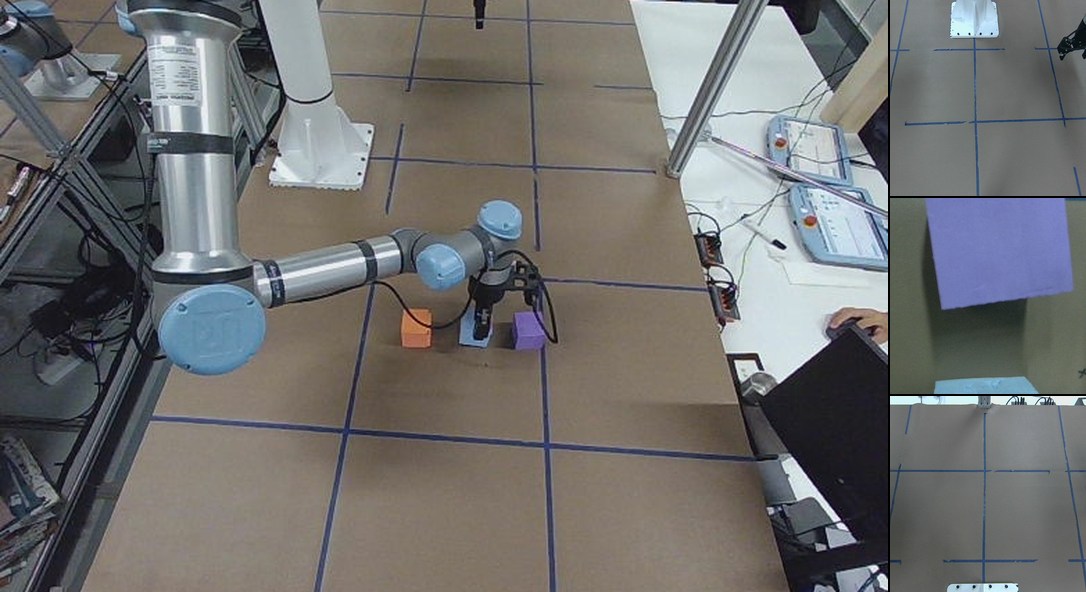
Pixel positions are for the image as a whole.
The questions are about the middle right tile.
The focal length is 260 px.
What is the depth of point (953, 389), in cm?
14.8
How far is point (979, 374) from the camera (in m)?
0.18
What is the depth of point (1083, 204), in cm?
17.5
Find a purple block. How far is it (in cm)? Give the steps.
Pixel: (998, 233)
Edge pixels: (930, 240), (1066, 222)
Apparent size = √((1066 − 930)² + (240 − 222)²) = 137 px
True size ≈ 6.0 cm
Distance from the camera = focal length × true size / apparent size = 260 × 6.0 / 137 = 11.4 cm
